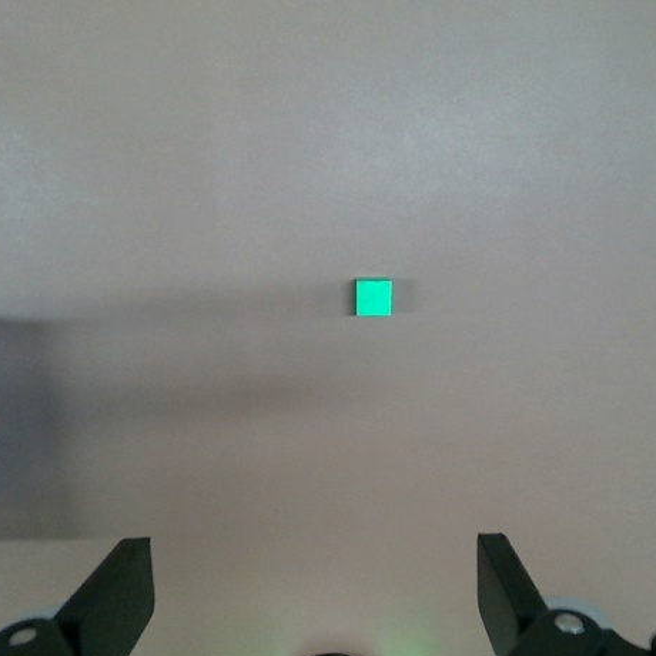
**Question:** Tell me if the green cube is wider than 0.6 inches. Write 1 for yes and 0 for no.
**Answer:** 1

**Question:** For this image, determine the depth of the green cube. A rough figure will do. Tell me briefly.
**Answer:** Maybe 22 inches.

